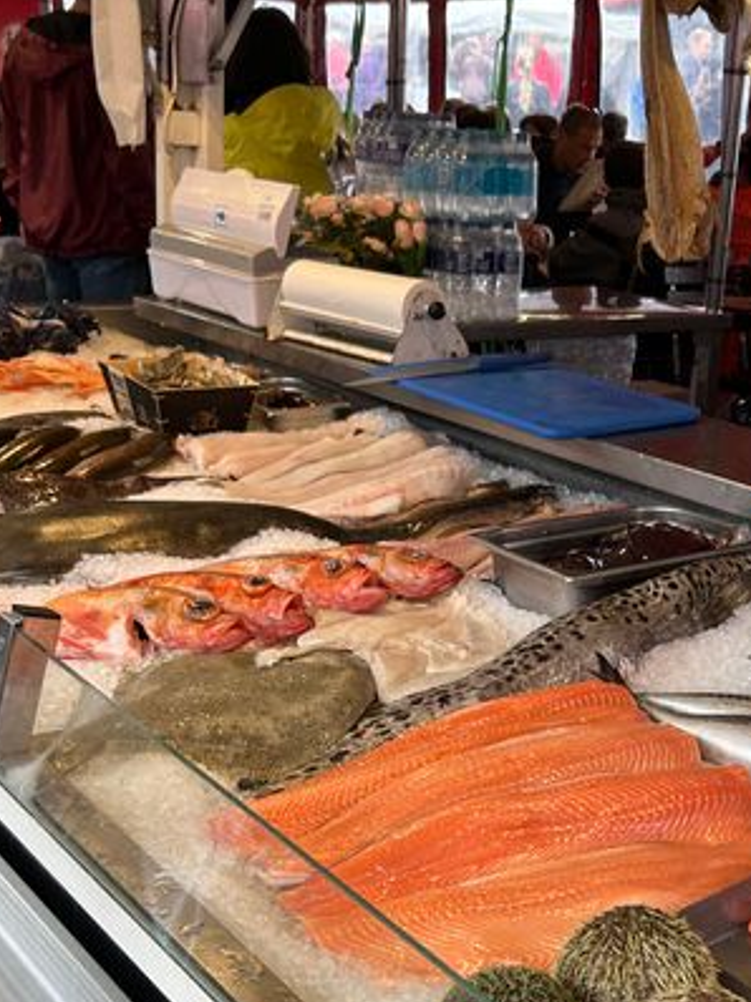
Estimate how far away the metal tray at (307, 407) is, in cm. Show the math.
Edge pixels: (253, 403), (353, 408)
Physical size ~ 28.5 cm
Apparent size = sqrt((353 - 253)**2 + (408 - 403)**2) = 100 px
Focal length ~ 1510 px
Depth = focal length * physical size / apparent size = 1510 * 28.5 / 100 = 430.4 cm
